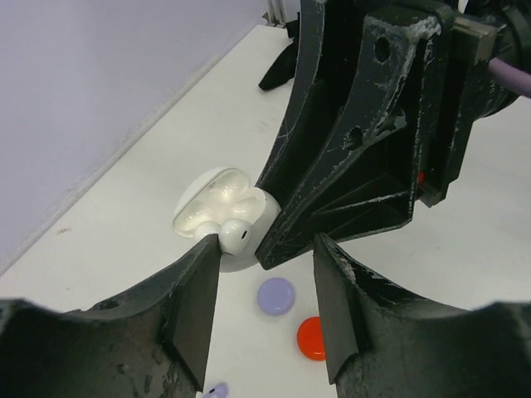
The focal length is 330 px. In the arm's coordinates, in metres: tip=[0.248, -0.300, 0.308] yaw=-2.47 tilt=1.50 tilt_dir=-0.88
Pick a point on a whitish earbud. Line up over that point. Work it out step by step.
Whitish earbud: at (235, 232)
Spot straight below the gripper: (269, 247)
Offset right in the image: about -0.013 m
Offset up in the image: about 0.003 m
Image right, in the arm's axes = (cos(yaw), sin(yaw)) = (cos(-2.47), sin(-2.47)) = (-0.783, -0.622)
Image up, in the arm's axes = (-sin(yaw), cos(yaw)) = (0.622, -0.783)
Move = offset right * image right + offset up * image up = -0.013 * (-0.783, -0.622) + 0.003 * (0.622, -0.783) = (0.012, 0.006) m
Goal = tip + move = (0.248, -0.300) + (0.012, 0.006) = (0.260, -0.294) m
Distance to move = sqrt(0.012^2 + 0.006^2) = 0.013 m
Lined up before the move (within 0.02 m)? 0.013 < 0.02, so yes
